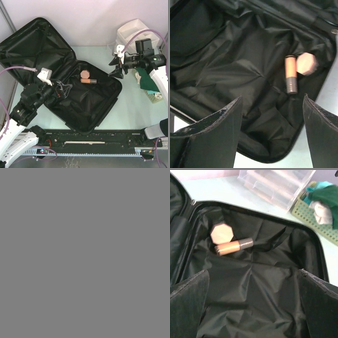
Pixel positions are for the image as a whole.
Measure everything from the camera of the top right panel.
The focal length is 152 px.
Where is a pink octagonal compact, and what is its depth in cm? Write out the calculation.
Location: (306, 63)
Opposite edges: (307, 52), (307, 75)
Size in pixels = 75 - 52 = 23 px
Actual size: about 6.9 cm
Distance = focal length * actual size / size in pixels = 152 * 6.9 / 23 = 45.6 cm
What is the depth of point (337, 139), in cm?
7.0
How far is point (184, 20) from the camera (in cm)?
39.8
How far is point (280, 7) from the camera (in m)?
0.42
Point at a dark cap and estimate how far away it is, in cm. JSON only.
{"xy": [291, 74], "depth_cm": 44.5}
